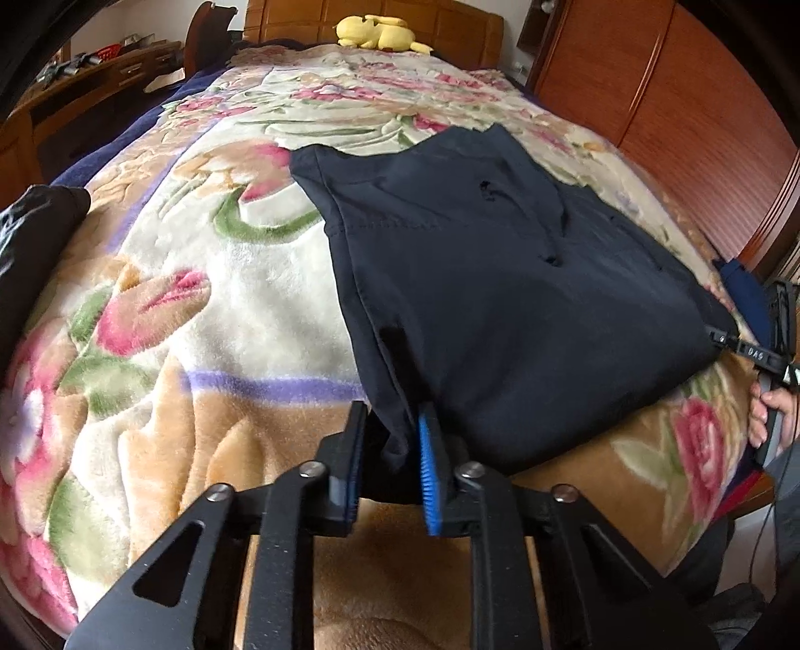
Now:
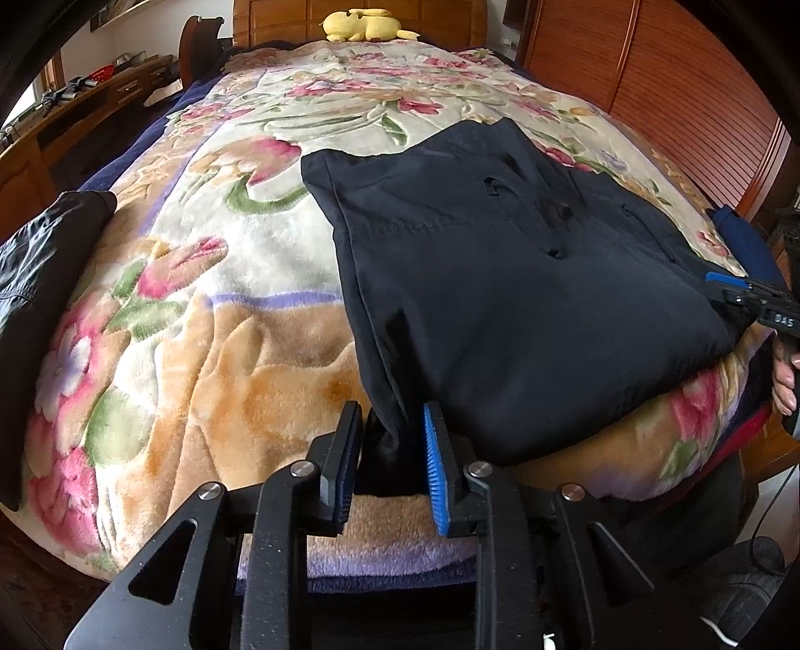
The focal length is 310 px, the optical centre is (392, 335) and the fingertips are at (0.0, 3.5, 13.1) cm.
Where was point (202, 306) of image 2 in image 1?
[177, 386]
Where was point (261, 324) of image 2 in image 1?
[260, 432]
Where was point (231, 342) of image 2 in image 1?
[222, 462]
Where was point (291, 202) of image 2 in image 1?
[293, 232]
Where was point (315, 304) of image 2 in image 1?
[332, 403]
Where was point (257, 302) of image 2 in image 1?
[252, 391]
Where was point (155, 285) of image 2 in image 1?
[118, 335]
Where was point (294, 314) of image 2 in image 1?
[304, 415]
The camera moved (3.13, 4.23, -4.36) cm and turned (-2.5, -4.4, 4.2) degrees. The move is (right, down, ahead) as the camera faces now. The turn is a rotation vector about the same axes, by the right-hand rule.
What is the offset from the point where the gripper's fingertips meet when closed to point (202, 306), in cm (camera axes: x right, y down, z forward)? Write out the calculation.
Same point in image 1: (177, 386)
Lens distortion: too large to triangulate
Estimated depth ≈ 16.5 cm
Right of the camera ≈ -11.8 cm
Down from the camera ≈ -1.8 cm
Offset = (right, down, depth) − fingertips = (-11.8, -1.8, 16.5) − (0.0, 3.5, 13.1) = (-11.8, -5.3, 3.4) cm
If I closed now, would that point be between the fingertips? no
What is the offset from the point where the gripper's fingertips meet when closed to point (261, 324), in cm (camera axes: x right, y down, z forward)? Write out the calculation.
Same point in image 1: (260, 432)
Lens distortion: too large to triangulate
Estimated depth ≈ 15.7 cm
Right of the camera ≈ -7.1 cm
Down from the camera ≈ -0.6 cm
Offset = (right, down, depth) − fingertips = (-7.1, -0.6, 15.7) − (0.0, 3.5, 13.1) = (-7.1, -4.1, 2.6) cm
If I closed now, would that point be between the fingertips? no
